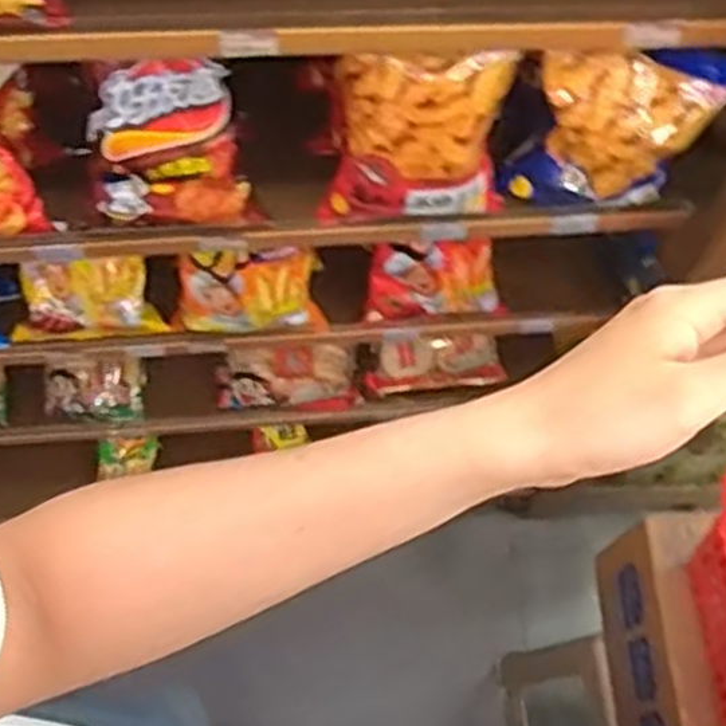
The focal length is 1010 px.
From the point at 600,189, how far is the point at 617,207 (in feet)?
0.21

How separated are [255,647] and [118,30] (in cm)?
127.0

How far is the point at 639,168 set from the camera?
834 millimetres

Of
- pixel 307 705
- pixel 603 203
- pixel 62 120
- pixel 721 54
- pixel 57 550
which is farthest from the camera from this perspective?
pixel 307 705

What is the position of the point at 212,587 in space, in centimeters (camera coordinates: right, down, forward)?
(-6.5, 9.6, 44.6)

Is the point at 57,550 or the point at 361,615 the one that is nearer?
the point at 57,550

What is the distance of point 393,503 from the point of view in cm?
43.7

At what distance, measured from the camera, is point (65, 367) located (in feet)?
4.30

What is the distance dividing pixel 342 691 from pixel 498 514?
39.4cm

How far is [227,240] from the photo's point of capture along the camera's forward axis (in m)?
0.93

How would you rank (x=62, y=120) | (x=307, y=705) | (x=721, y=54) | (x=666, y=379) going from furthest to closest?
(x=307, y=705) > (x=62, y=120) > (x=721, y=54) > (x=666, y=379)

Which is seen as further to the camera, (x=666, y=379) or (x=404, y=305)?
(x=404, y=305)

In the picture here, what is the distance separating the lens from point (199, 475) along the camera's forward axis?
1.490 ft

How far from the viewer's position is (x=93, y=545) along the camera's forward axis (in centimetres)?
44.3

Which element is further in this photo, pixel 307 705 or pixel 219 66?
pixel 307 705

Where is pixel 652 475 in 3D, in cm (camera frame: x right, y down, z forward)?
(44.0, 16.9, 156.0)

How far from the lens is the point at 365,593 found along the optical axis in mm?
1762

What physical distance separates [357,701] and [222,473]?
1375 mm

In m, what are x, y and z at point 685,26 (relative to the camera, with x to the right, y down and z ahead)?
(0.248, -0.259, 0.760)

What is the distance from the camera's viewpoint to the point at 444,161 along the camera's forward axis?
834 mm

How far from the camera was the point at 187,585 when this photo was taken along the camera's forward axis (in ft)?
1.45

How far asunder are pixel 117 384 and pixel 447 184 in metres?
0.63

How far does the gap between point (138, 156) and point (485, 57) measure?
0.30 meters
